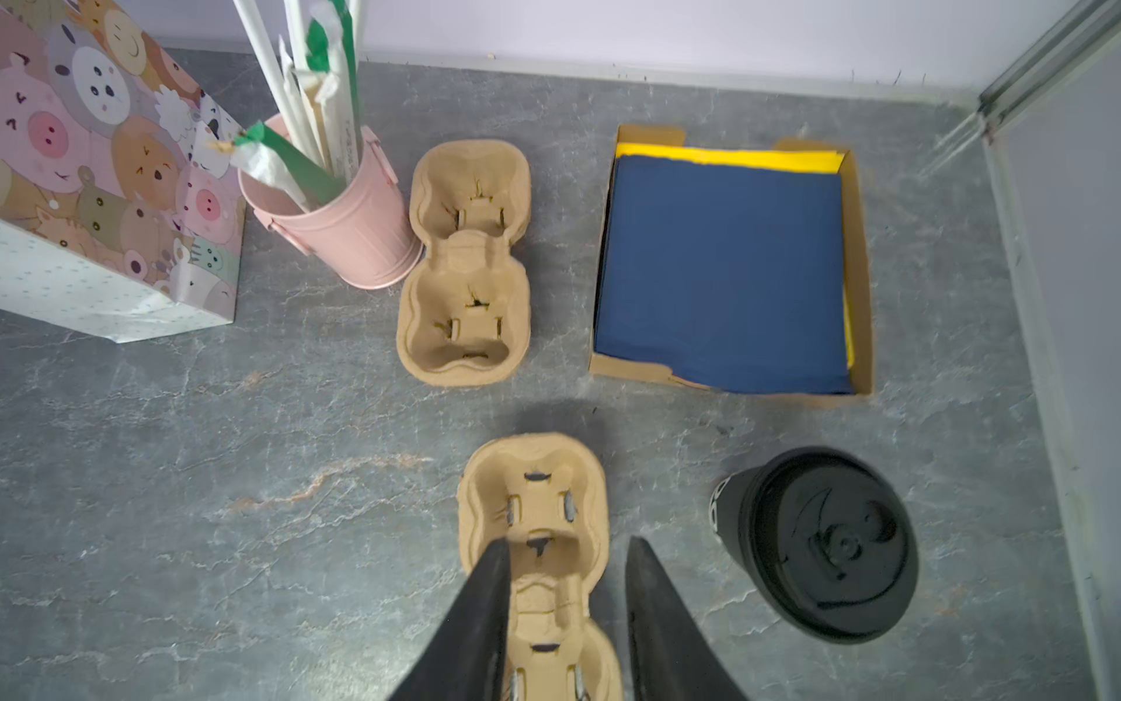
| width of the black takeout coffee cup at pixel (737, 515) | 3.3 inches |
